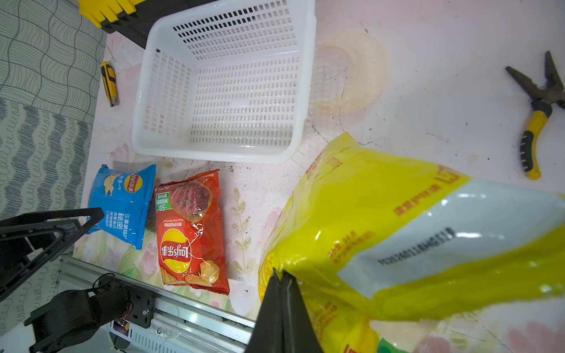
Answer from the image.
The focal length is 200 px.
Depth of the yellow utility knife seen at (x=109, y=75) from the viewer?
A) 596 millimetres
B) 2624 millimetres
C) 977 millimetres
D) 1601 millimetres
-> A) 596 millimetres
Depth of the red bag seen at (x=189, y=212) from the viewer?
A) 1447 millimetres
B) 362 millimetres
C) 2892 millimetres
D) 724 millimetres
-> B) 362 millimetres
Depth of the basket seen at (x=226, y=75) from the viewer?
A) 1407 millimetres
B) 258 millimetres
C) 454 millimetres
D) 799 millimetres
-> C) 454 millimetres
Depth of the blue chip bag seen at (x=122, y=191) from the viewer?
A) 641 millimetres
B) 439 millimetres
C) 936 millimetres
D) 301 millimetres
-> B) 439 millimetres
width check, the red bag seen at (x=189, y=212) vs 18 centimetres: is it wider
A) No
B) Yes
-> A) No
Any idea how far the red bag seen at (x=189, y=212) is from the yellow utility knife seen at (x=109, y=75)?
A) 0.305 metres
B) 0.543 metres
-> B) 0.543 metres
